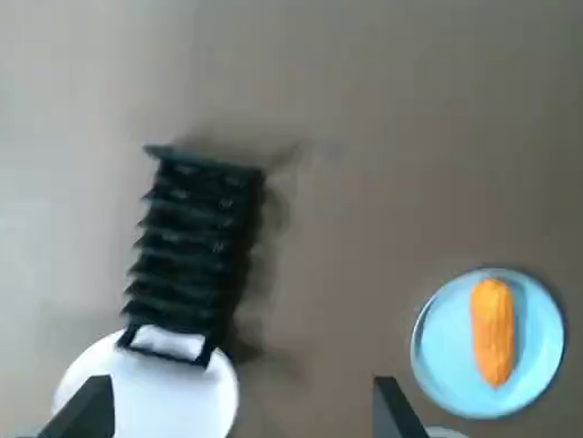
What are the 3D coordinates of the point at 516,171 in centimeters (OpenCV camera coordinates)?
(26.6, -5.6, 53.1)

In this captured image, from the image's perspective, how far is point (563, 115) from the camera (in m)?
0.525

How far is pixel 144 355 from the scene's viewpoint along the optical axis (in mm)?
469

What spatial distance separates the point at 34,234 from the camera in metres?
0.516

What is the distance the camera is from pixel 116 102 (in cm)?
50.2

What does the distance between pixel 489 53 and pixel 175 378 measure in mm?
515

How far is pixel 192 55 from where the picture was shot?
49.9 cm

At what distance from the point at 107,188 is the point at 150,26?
0.634ft

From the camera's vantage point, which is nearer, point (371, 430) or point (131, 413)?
point (131, 413)

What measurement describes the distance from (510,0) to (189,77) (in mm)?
373

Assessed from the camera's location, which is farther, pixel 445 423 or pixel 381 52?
pixel 445 423

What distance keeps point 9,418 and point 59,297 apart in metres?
0.179

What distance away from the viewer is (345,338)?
1.799ft

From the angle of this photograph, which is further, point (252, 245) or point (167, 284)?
point (252, 245)

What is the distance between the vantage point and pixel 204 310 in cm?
48.9

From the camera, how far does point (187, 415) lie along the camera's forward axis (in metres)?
0.458

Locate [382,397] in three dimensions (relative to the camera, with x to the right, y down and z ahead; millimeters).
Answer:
(27, 52, 128)

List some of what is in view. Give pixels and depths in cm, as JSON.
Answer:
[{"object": "corn", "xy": [491, 329], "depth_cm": 52.7}, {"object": "plate", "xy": [439, 350], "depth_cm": 55.3}]
